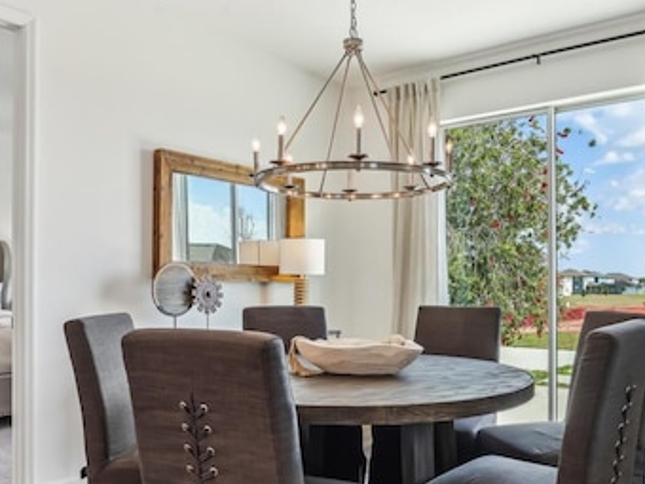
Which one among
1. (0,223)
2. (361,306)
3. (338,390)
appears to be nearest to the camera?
(338,390)

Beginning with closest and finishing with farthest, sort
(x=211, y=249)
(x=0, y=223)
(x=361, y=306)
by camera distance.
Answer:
(x=211, y=249) → (x=361, y=306) → (x=0, y=223)

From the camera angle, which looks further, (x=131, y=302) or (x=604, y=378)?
(x=131, y=302)

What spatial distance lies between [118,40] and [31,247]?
1.27 m

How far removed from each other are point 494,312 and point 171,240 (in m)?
1.96

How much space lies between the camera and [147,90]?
3.72 m

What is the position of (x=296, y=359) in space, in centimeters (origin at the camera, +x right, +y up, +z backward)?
(-9, -45, -228)

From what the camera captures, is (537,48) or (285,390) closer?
(285,390)

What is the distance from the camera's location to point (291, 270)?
401cm

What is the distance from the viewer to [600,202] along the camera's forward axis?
12.9 ft

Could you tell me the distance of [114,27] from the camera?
3.56 meters

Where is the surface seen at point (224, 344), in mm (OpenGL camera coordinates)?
(-217, -233, -1372)

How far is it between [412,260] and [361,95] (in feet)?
5.02

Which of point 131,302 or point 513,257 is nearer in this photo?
point 131,302

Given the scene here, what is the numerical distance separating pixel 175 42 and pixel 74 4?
639mm

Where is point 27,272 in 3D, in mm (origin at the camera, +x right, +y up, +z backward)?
(-1439, -160, -3097)

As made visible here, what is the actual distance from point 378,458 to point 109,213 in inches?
78.5

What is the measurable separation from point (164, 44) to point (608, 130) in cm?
286

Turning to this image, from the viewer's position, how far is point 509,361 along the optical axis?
4.25 metres

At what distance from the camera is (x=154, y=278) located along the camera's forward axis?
11.7 ft

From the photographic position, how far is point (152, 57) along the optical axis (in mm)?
3758

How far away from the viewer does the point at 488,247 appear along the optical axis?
4366 mm

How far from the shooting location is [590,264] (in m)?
3.94
